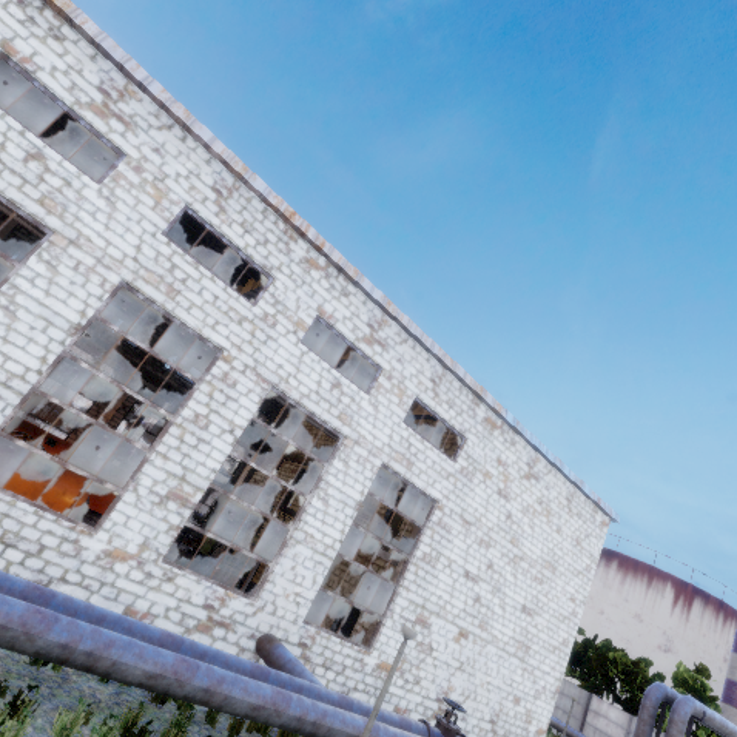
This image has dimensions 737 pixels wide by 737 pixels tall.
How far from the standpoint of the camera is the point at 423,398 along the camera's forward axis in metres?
16.9

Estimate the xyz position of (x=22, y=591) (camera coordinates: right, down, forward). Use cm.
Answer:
(-536, 347, 794)

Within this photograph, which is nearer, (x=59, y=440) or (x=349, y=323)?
(x=349, y=323)

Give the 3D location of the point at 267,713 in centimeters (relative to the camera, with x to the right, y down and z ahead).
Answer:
(-177, 613, 889)

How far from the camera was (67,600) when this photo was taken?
8324 millimetres

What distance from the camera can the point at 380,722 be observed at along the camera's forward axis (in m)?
10.6

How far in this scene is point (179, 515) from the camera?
1245cm

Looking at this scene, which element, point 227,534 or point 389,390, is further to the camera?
point 227,534

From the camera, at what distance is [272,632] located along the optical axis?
44.8ft

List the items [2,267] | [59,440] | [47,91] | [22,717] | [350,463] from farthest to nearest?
[2,267]
[59,440]
[350,463]
[47,91]
[22,717]

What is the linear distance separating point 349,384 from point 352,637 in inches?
365

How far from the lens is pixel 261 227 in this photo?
1387 cm

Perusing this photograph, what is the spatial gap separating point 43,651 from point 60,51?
1209 centimetres

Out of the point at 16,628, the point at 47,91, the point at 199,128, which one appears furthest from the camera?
the point at 199,128

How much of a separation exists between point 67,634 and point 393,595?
10822mm

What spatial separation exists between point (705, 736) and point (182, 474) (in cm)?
3811

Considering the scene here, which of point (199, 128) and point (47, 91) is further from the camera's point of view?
point (199, 128)

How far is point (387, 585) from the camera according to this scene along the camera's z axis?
1774cm

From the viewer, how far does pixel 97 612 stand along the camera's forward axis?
853 cm

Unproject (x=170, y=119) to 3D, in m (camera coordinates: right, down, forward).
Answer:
(-4.95, -6.26, 12.63)

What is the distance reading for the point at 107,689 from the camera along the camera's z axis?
29.9ft

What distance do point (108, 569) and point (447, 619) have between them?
11.2 metres

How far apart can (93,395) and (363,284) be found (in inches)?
1908
